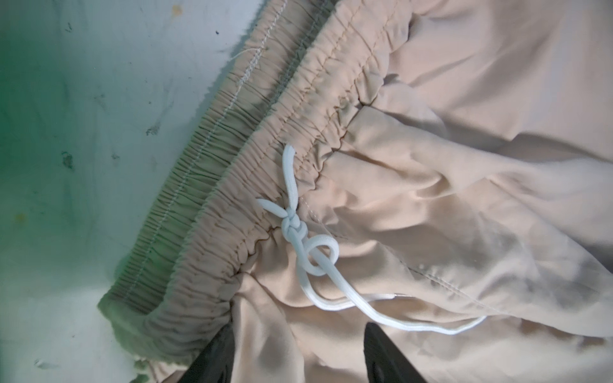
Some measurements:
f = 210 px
Prompt: the waistband at (232, 199) less than 3 cm from the end effector fingertips
Reply YES or NO.
Response: NO

